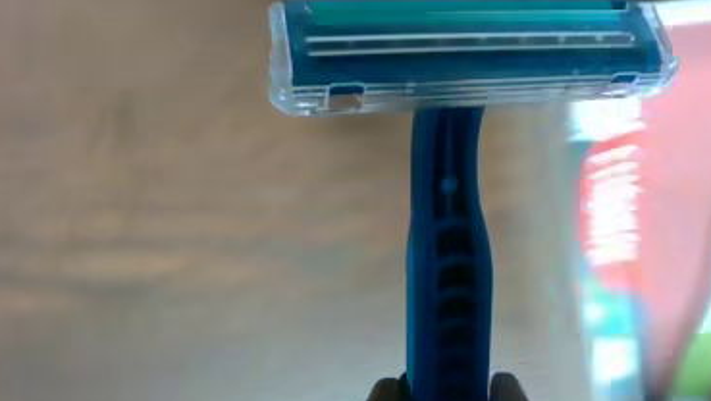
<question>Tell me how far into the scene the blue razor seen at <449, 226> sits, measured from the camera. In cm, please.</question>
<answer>Close to 7.6 centimetres.</answer>
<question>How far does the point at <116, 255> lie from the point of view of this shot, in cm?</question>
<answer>Maybe 27.9 centimetres.</answer>
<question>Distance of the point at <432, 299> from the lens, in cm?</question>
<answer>The depth is 7.6 centimetres.</answer>
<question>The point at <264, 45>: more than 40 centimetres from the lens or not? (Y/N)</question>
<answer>N</answer>
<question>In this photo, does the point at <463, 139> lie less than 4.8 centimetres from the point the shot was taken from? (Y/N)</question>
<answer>N</answer>
